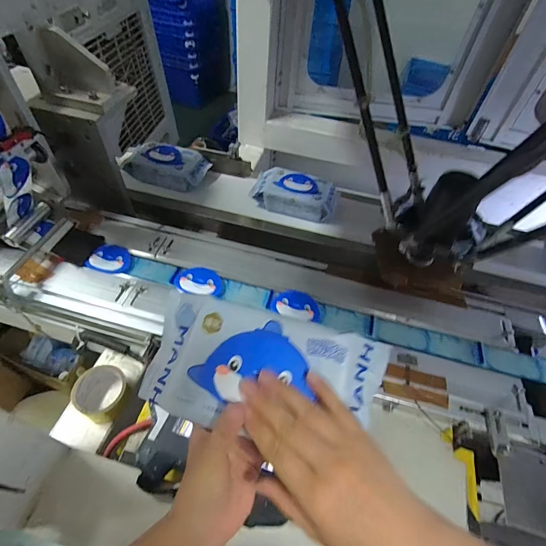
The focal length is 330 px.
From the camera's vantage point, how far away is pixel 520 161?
546 mm

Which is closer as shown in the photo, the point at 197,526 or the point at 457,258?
the point at 197,526

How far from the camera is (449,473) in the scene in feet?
1.66

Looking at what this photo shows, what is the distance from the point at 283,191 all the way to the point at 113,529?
69.0cm

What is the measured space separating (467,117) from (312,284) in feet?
2.50

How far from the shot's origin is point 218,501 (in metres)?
0.27

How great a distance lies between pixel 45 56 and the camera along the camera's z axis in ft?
2.01

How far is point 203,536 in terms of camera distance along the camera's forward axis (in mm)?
264

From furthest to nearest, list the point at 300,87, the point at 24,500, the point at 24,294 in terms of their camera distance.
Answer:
the point at 300,87
the point at 24,294
the point at 24,500

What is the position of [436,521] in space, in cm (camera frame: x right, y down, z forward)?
(11.5, 17.6, 23.5)

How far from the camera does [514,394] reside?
1.822 ft

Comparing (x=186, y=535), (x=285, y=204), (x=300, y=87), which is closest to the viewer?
(x=186, y=535)

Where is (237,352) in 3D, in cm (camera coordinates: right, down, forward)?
(-3.1, 6.9, 29.1)

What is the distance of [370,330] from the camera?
0.61 meters

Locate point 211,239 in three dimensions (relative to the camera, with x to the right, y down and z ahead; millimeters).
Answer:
(-138, -75, 753)

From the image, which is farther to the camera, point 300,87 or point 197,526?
point 300,87

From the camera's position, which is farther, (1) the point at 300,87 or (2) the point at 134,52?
(2) the point at 134,52

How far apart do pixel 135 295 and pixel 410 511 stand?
1.804ft

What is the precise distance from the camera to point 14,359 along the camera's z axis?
3.558ft

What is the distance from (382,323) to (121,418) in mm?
499

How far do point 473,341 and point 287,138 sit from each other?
78.5 centimetres

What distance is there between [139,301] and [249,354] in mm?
410

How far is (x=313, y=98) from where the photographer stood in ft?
3.41
